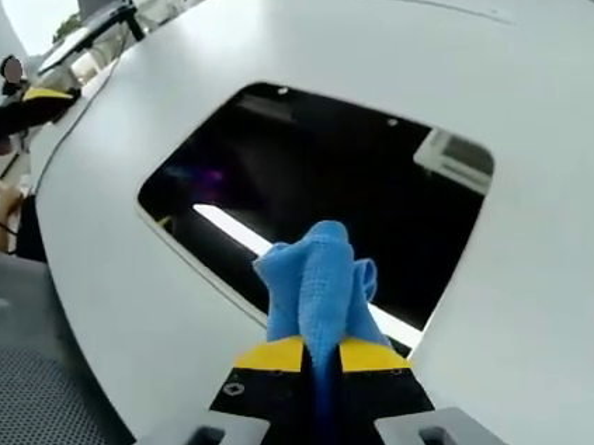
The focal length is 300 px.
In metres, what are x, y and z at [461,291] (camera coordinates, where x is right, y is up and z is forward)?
(0.082, -0.036, 0.130)

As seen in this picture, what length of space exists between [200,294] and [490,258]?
0.164 metres

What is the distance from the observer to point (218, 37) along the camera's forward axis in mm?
393

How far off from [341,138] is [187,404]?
193 millimetres

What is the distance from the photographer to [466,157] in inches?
6.47

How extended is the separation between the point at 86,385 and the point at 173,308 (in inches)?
3.82

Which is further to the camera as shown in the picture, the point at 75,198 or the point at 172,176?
the point at 75,198

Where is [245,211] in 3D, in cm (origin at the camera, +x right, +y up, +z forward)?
(-3.2, 0.7, 18.3)

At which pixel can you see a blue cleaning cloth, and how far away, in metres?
[320,284], 0.109 metres

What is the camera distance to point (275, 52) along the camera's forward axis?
0.998 feet

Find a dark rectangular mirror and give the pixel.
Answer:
(318,193)

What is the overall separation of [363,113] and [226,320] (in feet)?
0.557

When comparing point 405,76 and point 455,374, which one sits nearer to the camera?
point 455,374

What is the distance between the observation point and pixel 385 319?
0.130 meters

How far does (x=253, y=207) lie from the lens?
0.603 feet

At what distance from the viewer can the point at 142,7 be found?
60.87 inches

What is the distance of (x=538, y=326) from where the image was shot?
0.350 ft

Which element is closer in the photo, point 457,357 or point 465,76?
point 457,357

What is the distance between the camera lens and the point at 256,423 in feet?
0.202
